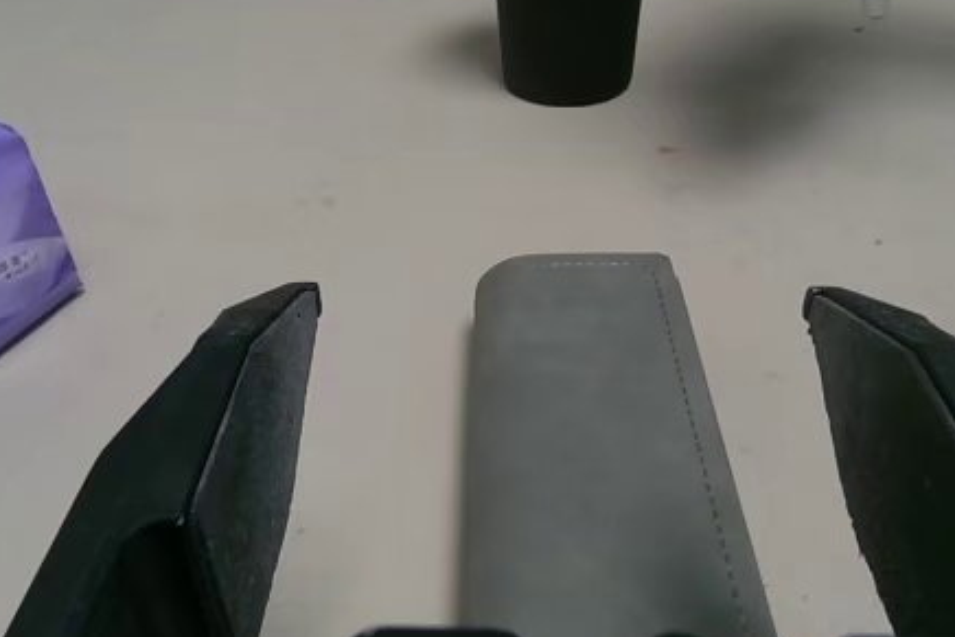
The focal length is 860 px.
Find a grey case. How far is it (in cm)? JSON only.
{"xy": [603, 539], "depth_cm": 16.8}
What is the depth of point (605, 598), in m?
0.16
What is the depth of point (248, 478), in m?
0.09
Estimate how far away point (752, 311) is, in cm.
26.3
